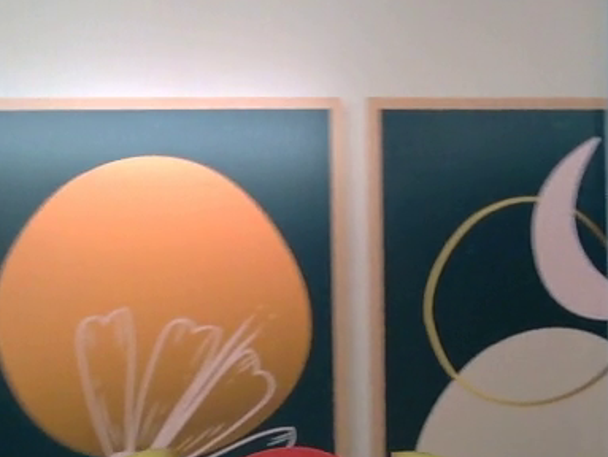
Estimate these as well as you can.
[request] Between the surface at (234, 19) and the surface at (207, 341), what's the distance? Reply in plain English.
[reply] About 27.4 cm.
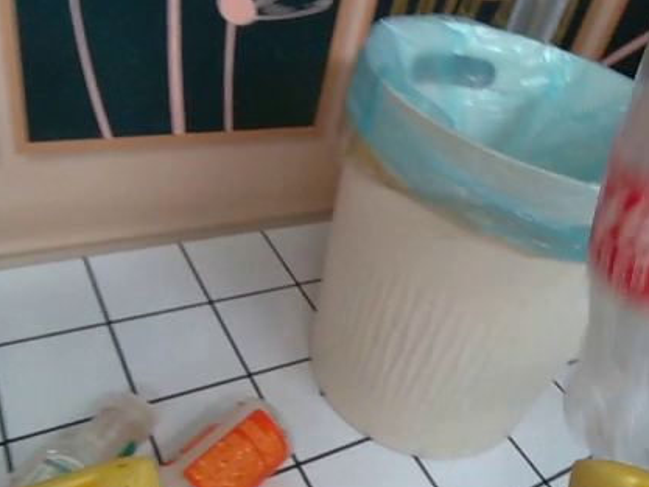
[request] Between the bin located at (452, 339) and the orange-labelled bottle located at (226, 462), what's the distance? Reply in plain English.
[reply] About 17.9 cm.
